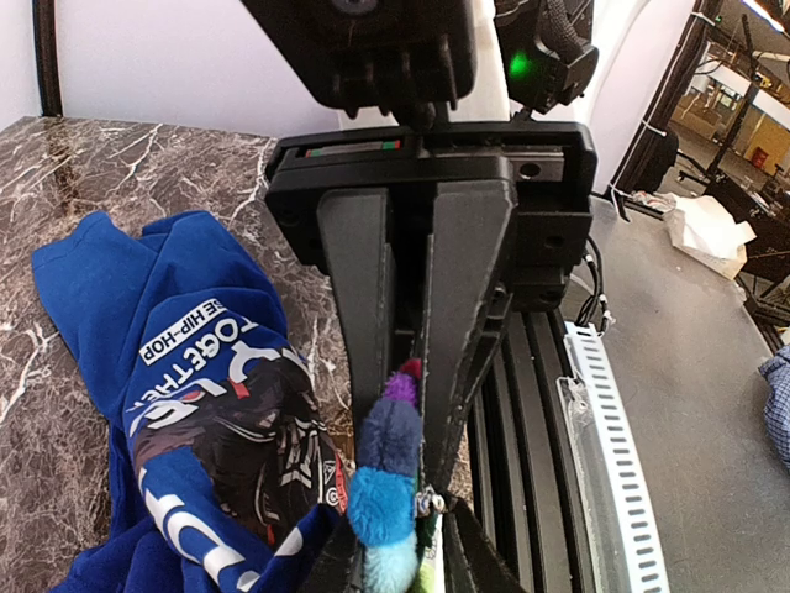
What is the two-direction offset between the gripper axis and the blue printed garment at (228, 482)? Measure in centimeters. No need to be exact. Left 6 centimetres / down 4 centimetres.
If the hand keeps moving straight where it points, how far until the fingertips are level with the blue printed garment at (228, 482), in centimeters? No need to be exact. 4 centimetres.
